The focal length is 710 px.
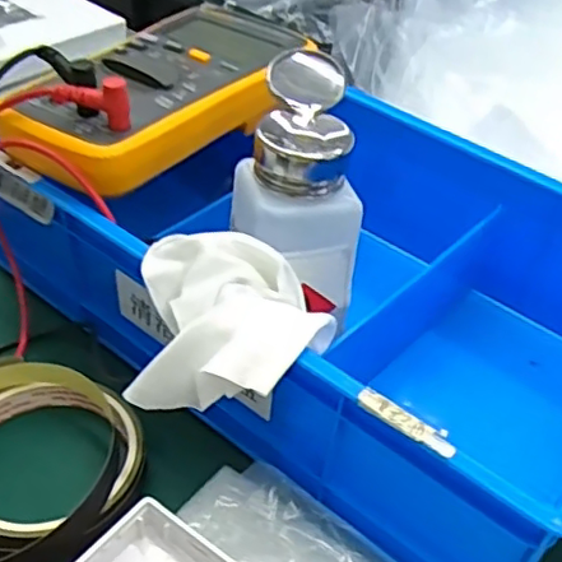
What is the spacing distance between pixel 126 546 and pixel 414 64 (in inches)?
15.97

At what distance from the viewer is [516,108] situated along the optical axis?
0.551 meters

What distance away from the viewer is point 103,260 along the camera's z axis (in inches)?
13.64

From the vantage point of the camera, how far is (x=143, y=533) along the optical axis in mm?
284

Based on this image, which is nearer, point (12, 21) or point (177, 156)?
point (177, 156)

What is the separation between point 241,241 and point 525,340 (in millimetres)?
199

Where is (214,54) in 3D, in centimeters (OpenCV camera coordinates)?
(-3.7, -12.1, 40.5)

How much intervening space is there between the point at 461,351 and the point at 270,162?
16.8 centimetres

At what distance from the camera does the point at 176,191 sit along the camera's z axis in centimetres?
37.4

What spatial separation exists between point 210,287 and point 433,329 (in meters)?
0.168

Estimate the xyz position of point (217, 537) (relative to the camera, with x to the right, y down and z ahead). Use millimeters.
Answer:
(-27, 108, 289)

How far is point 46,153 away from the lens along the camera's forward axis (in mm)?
332

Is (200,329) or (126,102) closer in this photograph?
(200,329)

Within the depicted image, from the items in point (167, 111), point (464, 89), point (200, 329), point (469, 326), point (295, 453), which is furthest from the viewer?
point (464, 89)

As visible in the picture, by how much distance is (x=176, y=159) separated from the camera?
1.194 ft

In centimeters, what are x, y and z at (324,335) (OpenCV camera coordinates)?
(1.8, 2.4, 30.4)

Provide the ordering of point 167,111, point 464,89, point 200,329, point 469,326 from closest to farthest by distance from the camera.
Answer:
point 200,329
point 167,111
point 469,326
point 464,89

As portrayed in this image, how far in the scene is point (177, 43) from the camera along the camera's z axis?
41.2cm

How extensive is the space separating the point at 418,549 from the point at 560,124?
0.370m

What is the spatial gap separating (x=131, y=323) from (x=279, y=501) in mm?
122

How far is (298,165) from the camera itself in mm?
302

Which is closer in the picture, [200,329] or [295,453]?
[200,329]

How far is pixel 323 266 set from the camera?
32.0cm
